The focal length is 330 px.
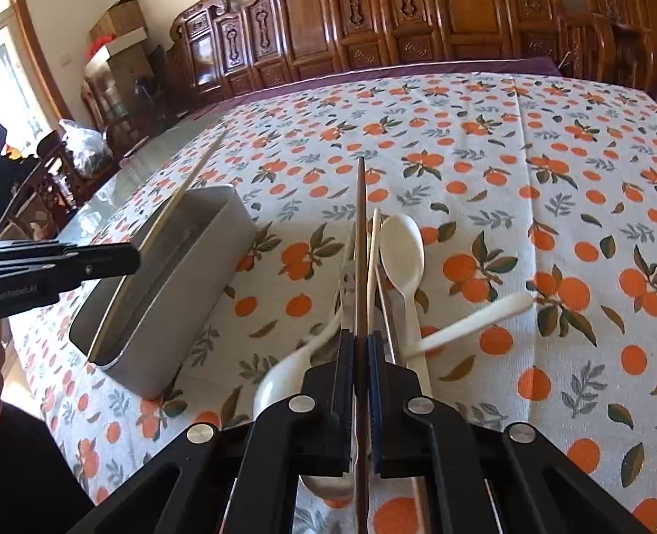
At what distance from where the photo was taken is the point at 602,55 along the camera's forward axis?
1.220 ft

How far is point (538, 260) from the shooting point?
200 mm

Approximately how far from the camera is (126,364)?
193mm

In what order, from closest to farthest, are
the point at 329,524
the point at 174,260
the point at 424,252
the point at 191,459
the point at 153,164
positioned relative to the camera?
the point at 191,459 < the point at 329,524 < the point at 424,252 < the point at 174,260 < the point at 153,164

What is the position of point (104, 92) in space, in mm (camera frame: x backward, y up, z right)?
(-1481, 1084, -1468)

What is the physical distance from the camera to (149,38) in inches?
60.67

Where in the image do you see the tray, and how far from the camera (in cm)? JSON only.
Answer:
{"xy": [167, 285], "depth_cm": 22.6}

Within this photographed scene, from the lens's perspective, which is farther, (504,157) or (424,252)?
(504,157)

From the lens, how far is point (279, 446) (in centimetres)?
6.5

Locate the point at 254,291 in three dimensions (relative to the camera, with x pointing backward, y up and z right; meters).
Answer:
(-0.270, -0.021, -0.063)

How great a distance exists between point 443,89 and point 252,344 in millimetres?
505

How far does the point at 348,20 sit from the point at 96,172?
5.185 feet

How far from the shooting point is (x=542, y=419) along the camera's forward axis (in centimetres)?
13.2

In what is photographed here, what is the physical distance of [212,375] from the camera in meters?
0.22

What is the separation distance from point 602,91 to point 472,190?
0.43 m

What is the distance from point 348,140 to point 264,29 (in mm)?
1320

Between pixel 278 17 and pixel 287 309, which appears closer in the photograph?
pixel 287 309

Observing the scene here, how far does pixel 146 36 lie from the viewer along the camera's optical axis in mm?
1456

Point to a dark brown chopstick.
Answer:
(361, 243)
